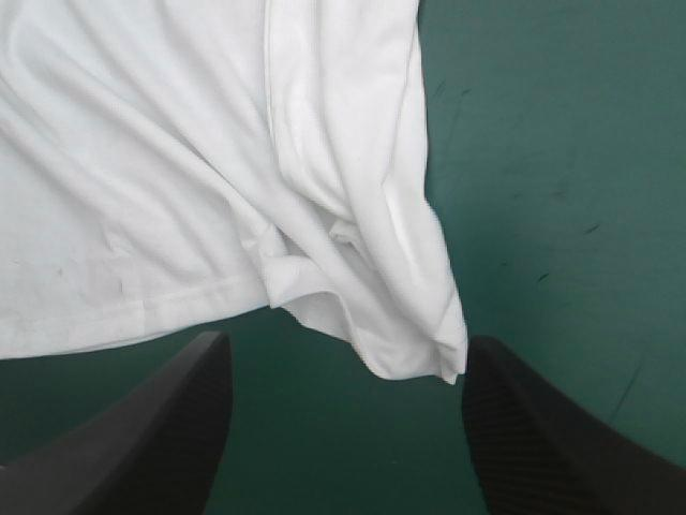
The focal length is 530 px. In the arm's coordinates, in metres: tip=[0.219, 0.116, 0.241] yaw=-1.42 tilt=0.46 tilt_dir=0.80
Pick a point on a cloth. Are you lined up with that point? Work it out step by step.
Cloth: pixel (212, 160)
Going straight down, the gripper lands at: (425, 301)
Error right in the image ≈ -0.122 m
Error up in the image ≈ 0.071 m
Image right, in the arm's axes = (cos(yaw), sin(yaw)) = (cos(-1.42), sin(-1.42)) = (0.150, -0.989)
Image up, in the arm's axes = (-sin(yaw), cos(yaw)) = (0.989, 0.150)
Move = error right · image right + error up · image up = -0.122 · (0.150, -0.989) + 0.071 · (0.989, 0.150) = (0.052, 0.131) m
Goal = tip + move = (0.219, 0.116) + (0.052, 0.131) = (0.271, 0.247) m
Length of the move = √(0.052² + 0.131²) = 0.141 m
Lined up (within 0.02 m)? 0.141 ≥ 0.02, so no
